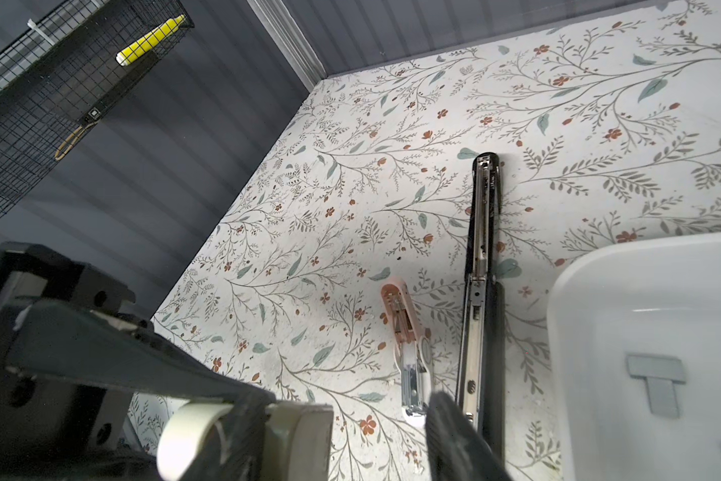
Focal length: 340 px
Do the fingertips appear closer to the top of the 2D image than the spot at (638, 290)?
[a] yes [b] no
[b] no
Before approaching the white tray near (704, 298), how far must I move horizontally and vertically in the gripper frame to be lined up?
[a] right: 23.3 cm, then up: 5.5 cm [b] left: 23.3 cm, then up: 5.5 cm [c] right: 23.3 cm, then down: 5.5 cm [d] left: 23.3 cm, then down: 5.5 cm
[c] right: 23.3 cm, then down: 5.5 cm
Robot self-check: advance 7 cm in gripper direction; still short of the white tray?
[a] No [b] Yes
[b] Yes
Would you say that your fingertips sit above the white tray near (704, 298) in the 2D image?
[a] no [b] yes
[a] no
